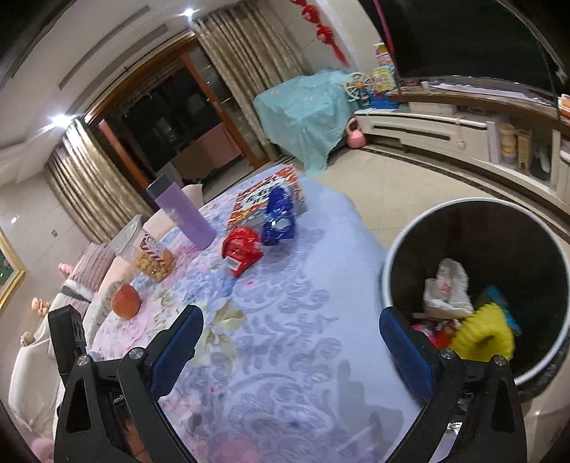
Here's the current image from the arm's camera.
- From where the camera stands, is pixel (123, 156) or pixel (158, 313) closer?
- pixel (158, 313)
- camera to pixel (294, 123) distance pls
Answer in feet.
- 5.3 feet
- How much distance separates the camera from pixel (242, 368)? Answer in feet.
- 0.7 feet
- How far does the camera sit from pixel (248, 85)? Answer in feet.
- 6.4 feet
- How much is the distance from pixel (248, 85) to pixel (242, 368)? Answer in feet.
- 8.7 feet
